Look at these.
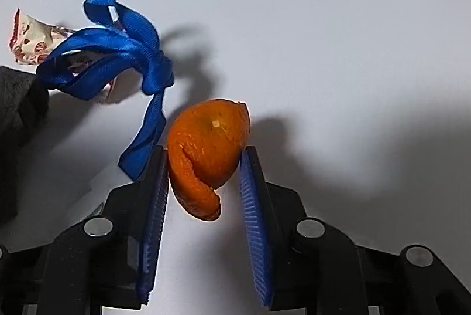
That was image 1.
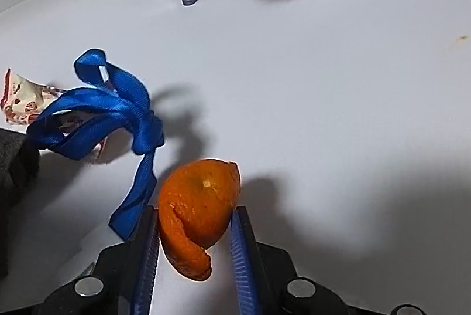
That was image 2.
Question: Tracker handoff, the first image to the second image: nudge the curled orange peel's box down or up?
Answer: down

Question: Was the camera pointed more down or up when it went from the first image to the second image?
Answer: up

